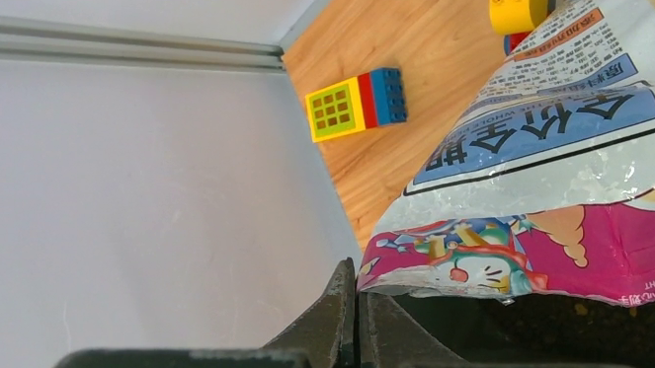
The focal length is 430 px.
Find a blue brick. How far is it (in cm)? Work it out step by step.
Position in the image: (386, 86)
Endpoints: (384, 68), (392, 122)
Span in the image = √((392 − 384)² + (122 − 68)²) = 55 px
Actual span ≈ 6.1 cm
Distance = focal length × actual span / span in the image = 430 × 6.1 / 55 = 47.7 cm
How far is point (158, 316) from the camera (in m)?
0.454
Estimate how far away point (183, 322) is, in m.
0.468
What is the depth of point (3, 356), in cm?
36.5
